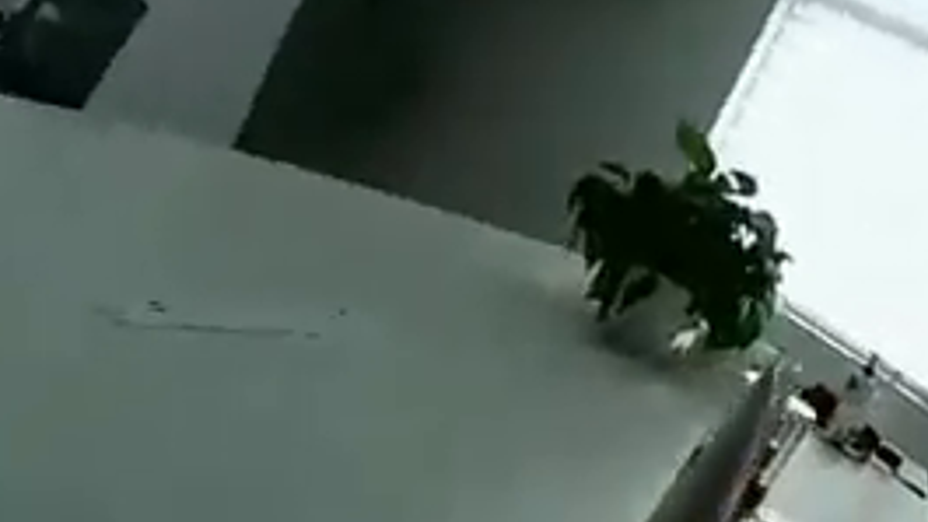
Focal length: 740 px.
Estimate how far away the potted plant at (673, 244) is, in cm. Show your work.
Real size ≈ 31.5 cm
Endpoints: (635, 171), (728, 348)
Size in the image = √((728 - 635)² + (348 - 171)²) = 200 px
Distance from the camera = focal length × real size / size in the image = 740 × 31.5 / 200 = 116.5 cm
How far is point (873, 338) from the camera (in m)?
2.243
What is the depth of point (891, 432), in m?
2.150
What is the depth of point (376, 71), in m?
3.260
